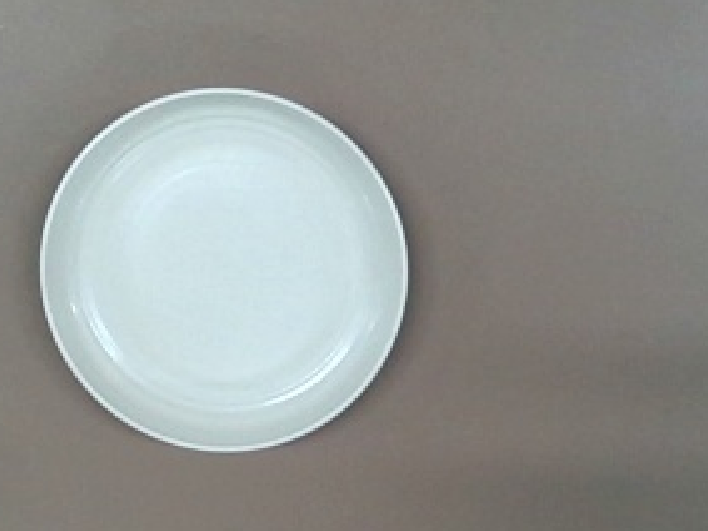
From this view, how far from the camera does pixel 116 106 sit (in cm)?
52.7

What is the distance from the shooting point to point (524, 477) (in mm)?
571

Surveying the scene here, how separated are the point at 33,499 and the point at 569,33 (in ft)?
1.323

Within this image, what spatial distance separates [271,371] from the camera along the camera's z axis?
0.549m

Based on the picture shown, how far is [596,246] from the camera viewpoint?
21.81 inches

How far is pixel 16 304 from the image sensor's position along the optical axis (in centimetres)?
53.9

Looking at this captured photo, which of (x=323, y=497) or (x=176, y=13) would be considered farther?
(x=323, y=497)

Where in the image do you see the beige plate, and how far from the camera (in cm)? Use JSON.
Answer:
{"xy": [83, 341], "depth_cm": 53.1}

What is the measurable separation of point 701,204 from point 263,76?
25.3cm

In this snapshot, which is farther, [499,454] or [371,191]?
[499,454]

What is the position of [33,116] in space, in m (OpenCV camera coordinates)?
(-0.176, -0.082, 0.525)

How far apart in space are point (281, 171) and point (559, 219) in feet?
0.515

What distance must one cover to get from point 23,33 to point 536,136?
0.935 feet

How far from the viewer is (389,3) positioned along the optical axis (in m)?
0.528

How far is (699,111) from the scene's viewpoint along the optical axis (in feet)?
1.794

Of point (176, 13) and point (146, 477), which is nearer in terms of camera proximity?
point (176, 13)

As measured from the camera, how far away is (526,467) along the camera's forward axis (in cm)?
57.0

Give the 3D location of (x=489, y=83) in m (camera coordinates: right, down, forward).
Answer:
(0.073, -0.098, 0.538)
